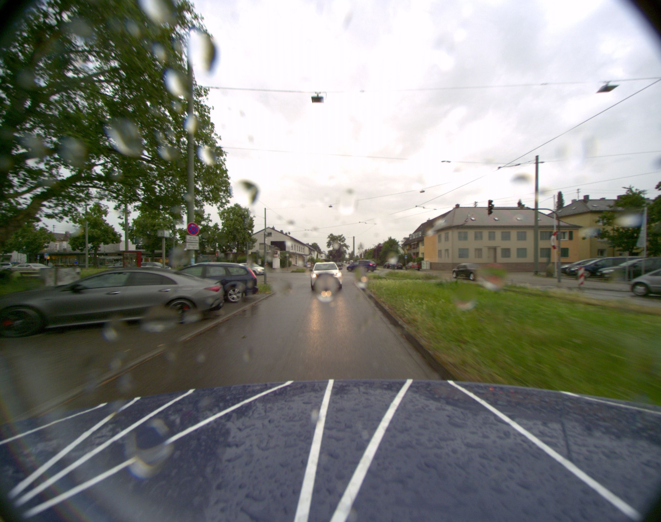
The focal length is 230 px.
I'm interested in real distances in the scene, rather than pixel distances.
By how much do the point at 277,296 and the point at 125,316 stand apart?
640 cm

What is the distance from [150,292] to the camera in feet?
18.6

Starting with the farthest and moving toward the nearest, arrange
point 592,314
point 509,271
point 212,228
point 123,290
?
point 212,228
point 509,271
point 592,314
point 123,290

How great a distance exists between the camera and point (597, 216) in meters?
39.2

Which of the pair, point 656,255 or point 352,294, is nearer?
point 352,294

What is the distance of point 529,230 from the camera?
23.4 metres

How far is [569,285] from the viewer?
15.0m

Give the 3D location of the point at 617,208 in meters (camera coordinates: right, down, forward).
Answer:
(48.36, -9.33, 39.30)

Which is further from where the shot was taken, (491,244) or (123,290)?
(491,244)

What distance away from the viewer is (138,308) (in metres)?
5.47

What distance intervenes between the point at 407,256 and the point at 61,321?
161ft

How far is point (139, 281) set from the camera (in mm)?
6522

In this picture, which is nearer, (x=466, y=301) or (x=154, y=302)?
(x=154, y=302)

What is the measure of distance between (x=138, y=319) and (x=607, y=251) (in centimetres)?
6155

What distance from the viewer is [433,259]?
138ft

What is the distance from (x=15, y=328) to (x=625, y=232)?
198 ft

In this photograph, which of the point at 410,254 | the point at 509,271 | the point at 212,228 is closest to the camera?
the point at 509,271

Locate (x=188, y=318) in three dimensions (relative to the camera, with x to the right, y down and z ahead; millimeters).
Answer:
(-3632, 1387, 5872)

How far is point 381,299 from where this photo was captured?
8310mm

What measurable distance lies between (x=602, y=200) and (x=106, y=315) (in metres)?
69.3

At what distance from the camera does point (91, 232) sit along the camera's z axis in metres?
43.1

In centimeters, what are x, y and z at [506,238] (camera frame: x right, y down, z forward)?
(2752, -401, 3662)

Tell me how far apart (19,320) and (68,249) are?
7105 cm
